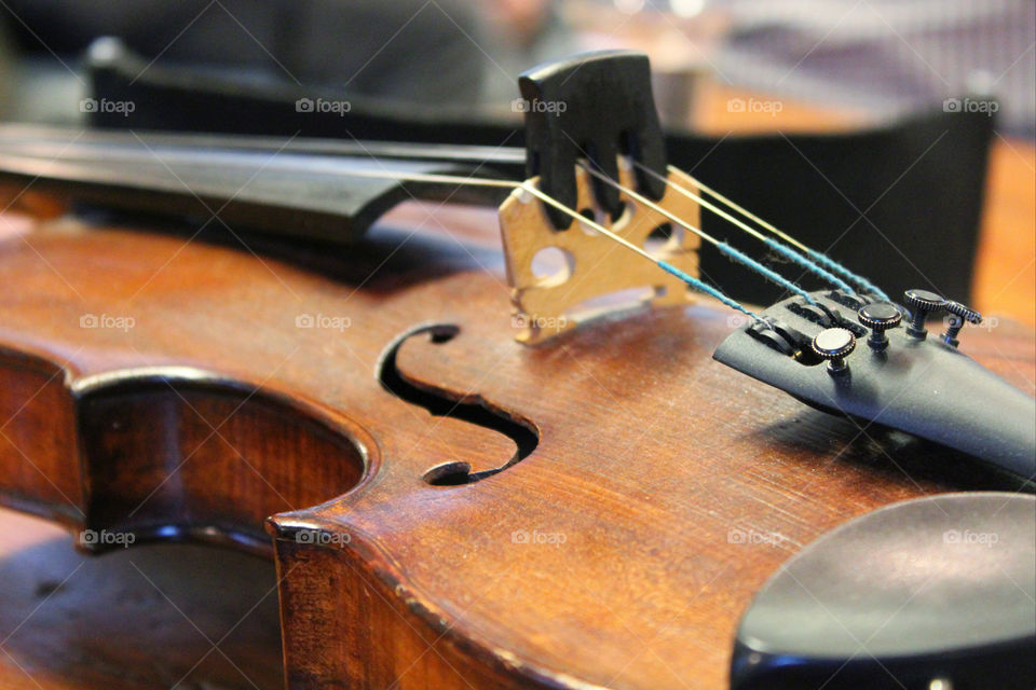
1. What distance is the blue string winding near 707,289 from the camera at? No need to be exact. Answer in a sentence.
It's about 29 centimeters away.
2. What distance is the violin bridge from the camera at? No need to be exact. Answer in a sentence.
It's about 33 centimeters away.
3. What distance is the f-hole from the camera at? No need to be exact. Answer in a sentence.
It's about 30 centimeters away.
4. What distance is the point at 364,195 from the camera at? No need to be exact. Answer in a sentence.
It's about 37 centimeters away.
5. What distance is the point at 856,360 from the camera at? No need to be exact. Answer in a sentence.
It's about 26 centimeters away.
